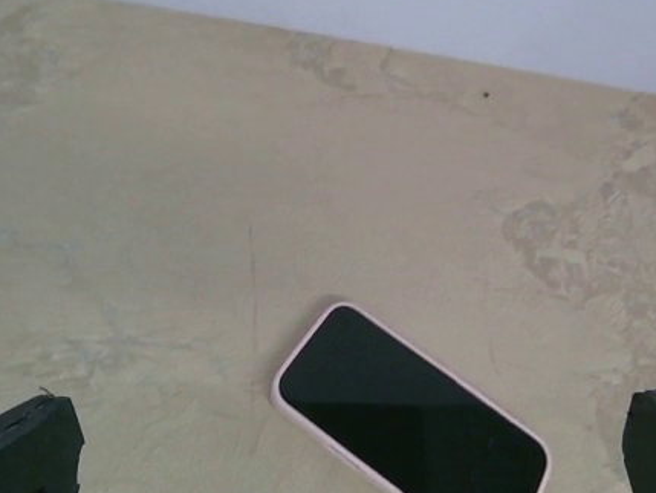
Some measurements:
- Which of the point at x=158, y=437 and the point at x=257, y=35 is at the front, depth-wise?
= point at x=158, y=437
- What is the depth value of the point at x=361, y=409? [cm]
= 32.2
- Depth reading at the point at x=539, y=303? [cm]
= 39.5
- What depth does the camera see the point at x=248, y=271 at? [cm]
= 36.1
- Please tell me the depth of the point at x=353, y=199 as seen from the camera. [cm]
= 40.6
- Camera distance of the point at x=83, y=88? [cm]
= 40.4
